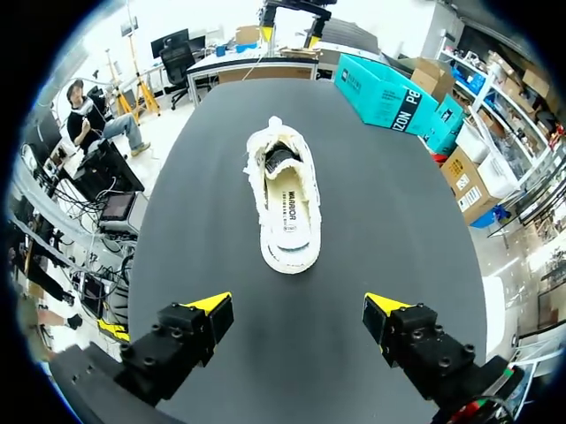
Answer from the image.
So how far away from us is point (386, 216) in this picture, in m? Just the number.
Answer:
0.298
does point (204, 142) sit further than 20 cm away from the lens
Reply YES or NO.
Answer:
YES
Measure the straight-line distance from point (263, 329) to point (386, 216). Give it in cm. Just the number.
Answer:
26.4
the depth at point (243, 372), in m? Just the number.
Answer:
0.174
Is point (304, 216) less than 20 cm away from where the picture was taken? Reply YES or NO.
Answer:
NO
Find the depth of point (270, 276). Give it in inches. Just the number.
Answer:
9.3
